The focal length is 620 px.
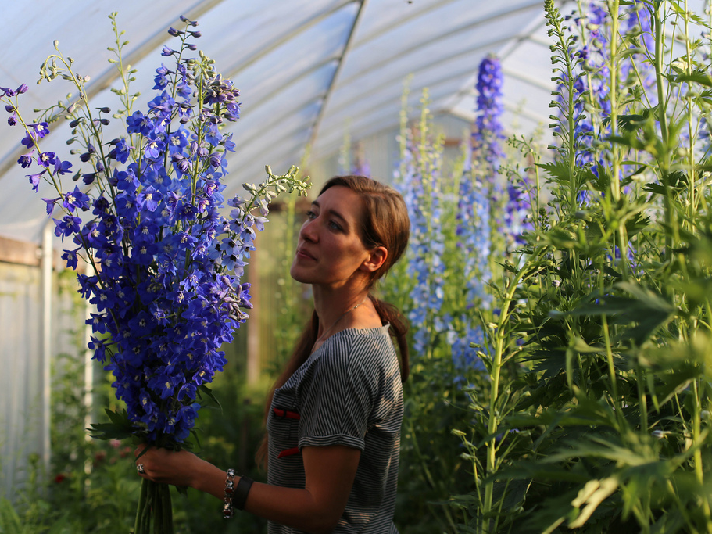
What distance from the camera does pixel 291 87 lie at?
5.10 m

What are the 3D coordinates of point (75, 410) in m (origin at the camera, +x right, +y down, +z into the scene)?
(-2.00, 1.02, 4.41)

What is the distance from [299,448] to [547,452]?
626mm

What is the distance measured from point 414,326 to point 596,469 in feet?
7.55

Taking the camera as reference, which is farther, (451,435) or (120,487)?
(120,487)

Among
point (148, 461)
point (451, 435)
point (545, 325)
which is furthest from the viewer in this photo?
point (451, 435)

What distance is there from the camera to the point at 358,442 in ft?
4.54

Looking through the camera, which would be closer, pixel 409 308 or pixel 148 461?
pixel 148 461

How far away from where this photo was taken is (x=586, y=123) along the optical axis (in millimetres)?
2096

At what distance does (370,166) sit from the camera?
30.4 feet

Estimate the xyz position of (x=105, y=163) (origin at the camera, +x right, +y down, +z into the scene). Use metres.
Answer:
(-0.54, -0.22, 1.34)

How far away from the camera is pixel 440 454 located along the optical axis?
2.57 metres

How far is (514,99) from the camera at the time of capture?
24.4 feet

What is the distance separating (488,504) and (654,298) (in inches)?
23.5

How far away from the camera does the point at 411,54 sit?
5.62 meters

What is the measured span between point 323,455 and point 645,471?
34.5 inches

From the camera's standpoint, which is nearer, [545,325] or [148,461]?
[545,325]

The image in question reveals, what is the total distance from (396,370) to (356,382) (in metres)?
0.19

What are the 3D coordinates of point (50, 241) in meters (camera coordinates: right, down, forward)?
(-1.85, -0.15, 3.74)

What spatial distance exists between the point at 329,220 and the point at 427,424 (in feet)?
4.34

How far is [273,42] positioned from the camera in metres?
3.81

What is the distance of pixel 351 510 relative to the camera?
1.50 meters

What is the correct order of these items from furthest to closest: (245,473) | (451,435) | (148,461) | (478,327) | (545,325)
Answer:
1. (245,473)
2. (478,327)
3. (451,435)
4. (148,461)
5. (545,325)
